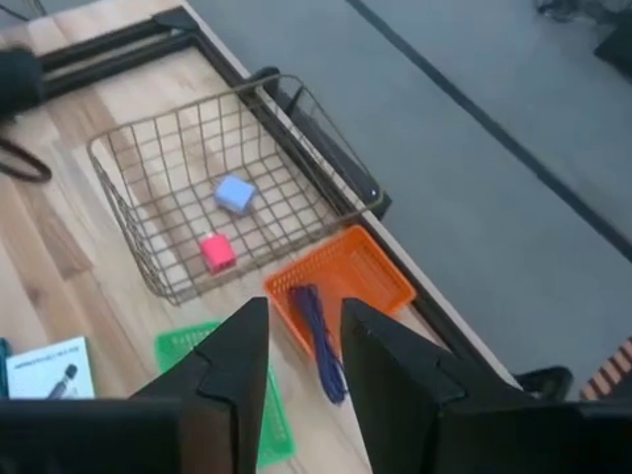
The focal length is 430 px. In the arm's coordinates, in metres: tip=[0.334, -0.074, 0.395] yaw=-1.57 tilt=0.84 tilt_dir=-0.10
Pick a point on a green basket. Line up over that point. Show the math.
Green basket: pixel (177, 341)
Spot straight below the gripper: (234, 423)
Offset right in the picture ≈ -0.069 m
Offset up in the picture ≈ 0.080 m
Picture right, in the arm's axes = (cos(yaw), sin(yaw)) = (cos(-1.57), sin(-1.57)) = (0.001, -1.000)
Picture up, in the arm's axes = (-sin(yaw), cos(yaw)) = (1.000, 0.001)
Move = offset right * picture right + offset up * picture up = -0.069 * (0.001, -1.000) + 0.080 * (1.000, 0.001) = (0.080, 0.069) m
New position = tip + move = (0.334, -0.074) + (0.080, 0.069) = (0.414, -0.005) m
Length of the move = sqrt(0.080^2 + 0.069^2) = 0.106 m
Lined up before moving (within 0.02 m)? 0.106 >= 0.02, so no
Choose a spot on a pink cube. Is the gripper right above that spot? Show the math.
Pink cube: pixel (217, 252)
Spot straight below the gripper: (234, 423)
Offset right in the picture ≈ -0.030 m
Offset up in the picture ≈ 0.194 m
Picture right, in the arm's axes = (cos(yaw), sin(yaw)) = (cos(-1.57), sin(-1.57)) = (0.001, -1.000)
Picture up, in the arm's axes = (-sin(yaw), cos(yaw)) = (1.000, 0.001)
Move = offset right * picture right + offset up * picture up = -0.030 * (0.001, -1.000) + 0.194 * (1.000, 0.001) = (0.194, 0.030) m
New position = tip + move = (0.334, -0.074) + (0.194, 0.030) = (0.528, -0.044) m
Length of the move = sqrt(0.194^2 + 0.030^2) = 0.196 m
Lined up (within 0.02 m)? 0.196 >= 0.02, so no
